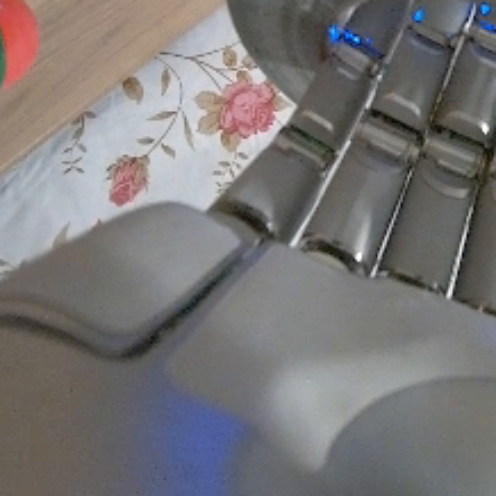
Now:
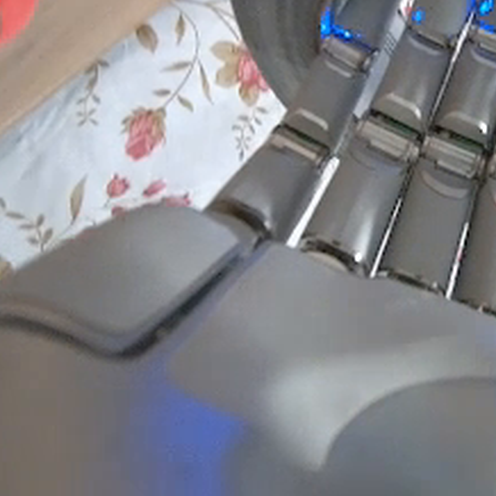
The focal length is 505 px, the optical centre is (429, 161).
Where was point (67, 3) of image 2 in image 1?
[61, 56]
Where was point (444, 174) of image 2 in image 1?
moved
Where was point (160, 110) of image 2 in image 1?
[144, 157]
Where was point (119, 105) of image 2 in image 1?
[104, 154]
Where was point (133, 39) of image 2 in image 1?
[119, 91]
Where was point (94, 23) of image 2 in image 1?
[84, 76]
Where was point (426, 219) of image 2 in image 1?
moved
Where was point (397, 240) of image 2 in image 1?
moved
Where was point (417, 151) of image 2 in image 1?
moved
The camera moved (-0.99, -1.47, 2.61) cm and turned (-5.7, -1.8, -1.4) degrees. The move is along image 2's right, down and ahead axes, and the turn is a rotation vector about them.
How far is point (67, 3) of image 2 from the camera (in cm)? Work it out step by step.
In image 1: (61, 56)
Lens distortion: small, but non-square pixels can throw off triangulation
Depth by eye ≈ 34.0 cm
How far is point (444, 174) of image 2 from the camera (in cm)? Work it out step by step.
In image 1: it moved, so can't triangulate
Depth by eye ≈ 11.4 cm
